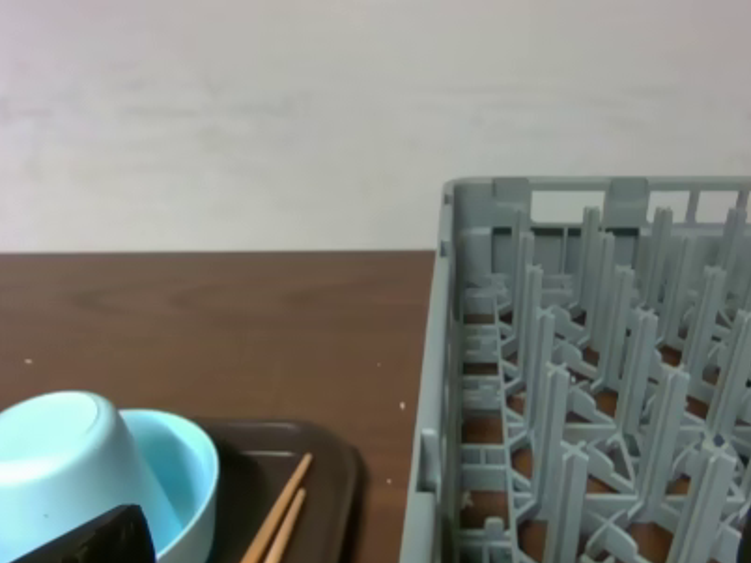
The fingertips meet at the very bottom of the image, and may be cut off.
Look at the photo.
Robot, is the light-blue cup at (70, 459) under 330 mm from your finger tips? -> yes
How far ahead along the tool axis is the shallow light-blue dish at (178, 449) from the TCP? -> Around 18.5 cm to go.
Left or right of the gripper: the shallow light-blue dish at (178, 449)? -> My answer: left.
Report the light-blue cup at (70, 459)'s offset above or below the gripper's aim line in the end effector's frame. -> The gripper should go 7.2 cm down.
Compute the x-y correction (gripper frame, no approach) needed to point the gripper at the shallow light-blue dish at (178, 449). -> You'd move 13.1 cm left and 11.2 cm down.
